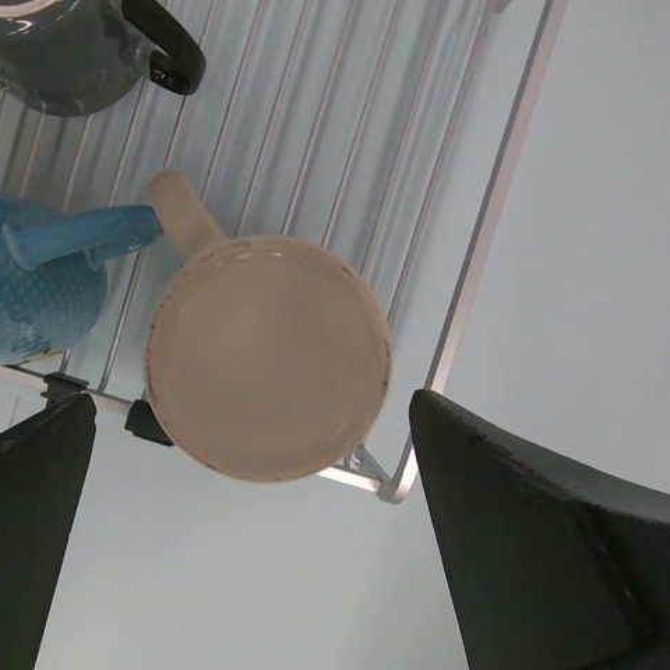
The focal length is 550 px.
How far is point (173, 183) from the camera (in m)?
0.230
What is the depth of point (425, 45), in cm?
32.9
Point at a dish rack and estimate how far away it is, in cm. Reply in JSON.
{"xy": [316, 133], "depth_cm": 32.9}
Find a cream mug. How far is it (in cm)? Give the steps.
Location: (267, 366)
Edge pixels: (153, 324), (389, 328)
Size in pixels = √((389 − 153)² + (328 − 324)²) = 236 px
True size ≈ 7.0 cm
Distance = focal length × true size ÷ size in pixels = 550 × 7.0 ÷ 236 = 16.3 cm
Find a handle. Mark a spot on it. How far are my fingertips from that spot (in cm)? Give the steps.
Where the fingertips would meet: pixel (250, 404), depth ≈ 14.9 cm
Handle: pixel (186, 219), depth ≈ 22.2 cm
Forward = object depth − fingertip depth = 22.2 − 14.9 = 7.3 cm
Right of the fingertips ≈ -2.7 cm
Down from the fingertips ≈ -6.6 cm
Total distance = √(forward² + right² + down²) = √(7.3² + (-2.7)² + (-6.6)²) = 10.2 cm
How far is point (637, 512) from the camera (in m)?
0.066
